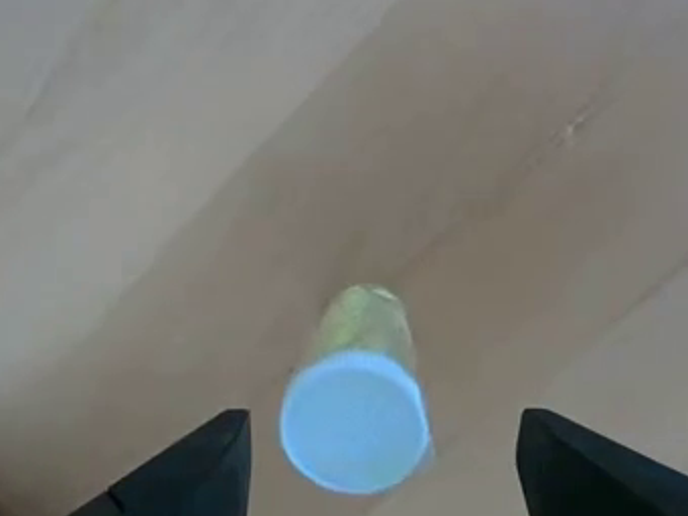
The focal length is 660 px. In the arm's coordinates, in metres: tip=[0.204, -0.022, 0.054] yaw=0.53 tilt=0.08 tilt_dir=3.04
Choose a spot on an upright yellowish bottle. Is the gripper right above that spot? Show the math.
Upright yellowish bottle: at (357, 407)
Where the gripper would land: (381, 419)
Gap right in the picture ≈ -0.005 m
Gap up in the picture ≈ 0.002 m
Picture right, in the arm's axes = (cos(yaw), sin(yaw)) = (cos(0.53), sin(0.53)) = (0.863, 0.506)
Picture up, in the arm's axes = (-sin(yaw), cos(yaw)) = (-0.506, 0.863)
Move = gap right * picture right + gap up * picture up = -0.005 * (0.863, 0.506) + 0.002 * (-0.506, 0.863) = (-0.005, -0.001) m
New position = tip + move = (0.204, -0.022) + (-0.005, -0.001) = (0.199, -0.023) m
Distance to move = sqrt((-0.005)^2 + (-0.001)^2) = 0.005 m
Lined up (within 0.02 m)? 0.005 < 0.02, so yes
